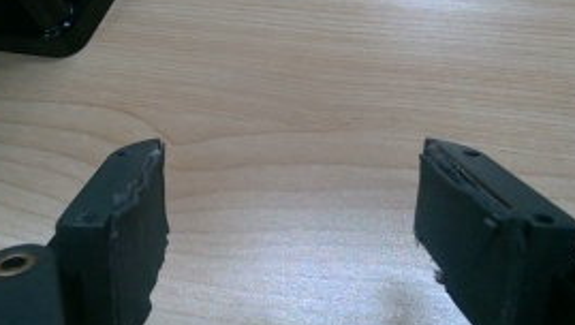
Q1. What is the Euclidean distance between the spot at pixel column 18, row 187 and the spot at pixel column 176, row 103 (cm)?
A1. 7.1 centimetres

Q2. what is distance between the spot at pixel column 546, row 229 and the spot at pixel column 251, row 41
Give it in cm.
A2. 15.9 centimetres

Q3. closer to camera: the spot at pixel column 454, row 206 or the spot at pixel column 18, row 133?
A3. the spot at pixel column 454, row 206

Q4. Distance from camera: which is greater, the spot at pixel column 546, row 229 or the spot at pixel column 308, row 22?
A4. the spot at pixel column 308, row 22

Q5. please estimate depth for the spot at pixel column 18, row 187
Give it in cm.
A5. 17.8 centimetres

